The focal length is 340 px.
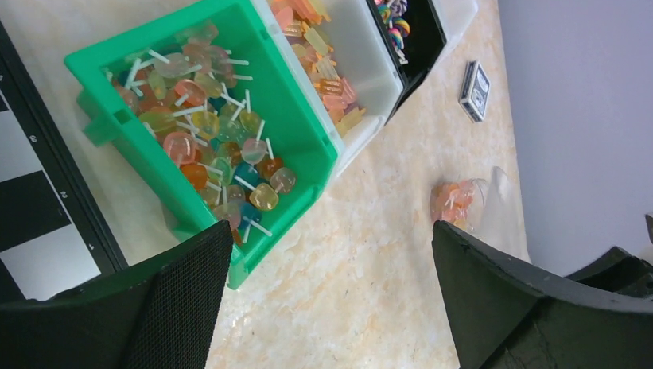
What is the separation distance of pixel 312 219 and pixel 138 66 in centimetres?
21.5

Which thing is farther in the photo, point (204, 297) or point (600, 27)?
point (600, 27)

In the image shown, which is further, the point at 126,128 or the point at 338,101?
the point at 338,101

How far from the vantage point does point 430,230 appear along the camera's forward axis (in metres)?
0.52

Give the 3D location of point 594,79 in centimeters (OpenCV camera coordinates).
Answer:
(54.9, -21.6, 68.6)

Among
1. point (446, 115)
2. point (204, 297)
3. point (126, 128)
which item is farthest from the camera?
point (446, 115)

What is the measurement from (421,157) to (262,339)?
333mm

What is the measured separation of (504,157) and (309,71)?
554 mm

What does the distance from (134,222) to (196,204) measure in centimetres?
8.0

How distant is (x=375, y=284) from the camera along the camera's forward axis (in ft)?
1.40

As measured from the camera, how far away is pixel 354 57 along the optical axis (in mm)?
341

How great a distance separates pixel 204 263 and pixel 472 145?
1.976 ft

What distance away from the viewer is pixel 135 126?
0.602 feet

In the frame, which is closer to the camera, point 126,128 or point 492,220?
point 126,128

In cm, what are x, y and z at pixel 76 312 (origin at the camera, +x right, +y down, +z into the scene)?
(-4.3, 2.2, 5.9)

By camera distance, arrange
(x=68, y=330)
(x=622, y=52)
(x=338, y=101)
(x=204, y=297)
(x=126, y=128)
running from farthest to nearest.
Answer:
1. (x=622, y=52)
2. (x=338, y=101)
3. (x=126, y=128)
4. (x=204, y=297)
5. (x=68, y=330)

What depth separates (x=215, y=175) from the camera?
0.879 ft

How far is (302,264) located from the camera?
35.3cm

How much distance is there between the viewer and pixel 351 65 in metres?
0.35

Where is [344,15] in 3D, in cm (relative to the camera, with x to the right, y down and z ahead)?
(1.7, -15.7, 31.8)

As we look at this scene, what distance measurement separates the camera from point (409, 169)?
48.5 cm

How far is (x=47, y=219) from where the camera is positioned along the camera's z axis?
202 millimetres

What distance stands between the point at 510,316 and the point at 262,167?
0.25m
